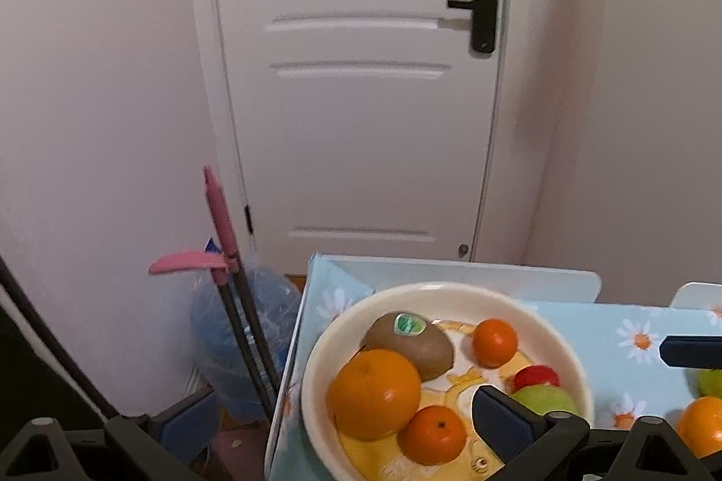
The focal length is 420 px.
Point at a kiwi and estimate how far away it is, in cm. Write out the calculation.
Position in the image: (411, 345)
Endpoints: (373, 322), (452, 364)
Apparent size = sqrt((452 - 373)**2 + (364 - 322)**2) = 89 px
Real size ~ 6.5 cm
Depth = focal length * real size / apparent size = 420 * 6.5 / 89 = 30.7 cm
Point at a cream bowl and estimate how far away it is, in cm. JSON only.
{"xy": [574, 366], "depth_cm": 27.6}
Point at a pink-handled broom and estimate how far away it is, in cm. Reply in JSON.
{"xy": [223, 223], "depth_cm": 46.0}
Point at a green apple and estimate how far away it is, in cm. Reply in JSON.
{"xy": [546, 398], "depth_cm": 23.6}
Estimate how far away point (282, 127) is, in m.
1.16
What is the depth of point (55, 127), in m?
0.53
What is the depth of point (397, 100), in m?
1.07
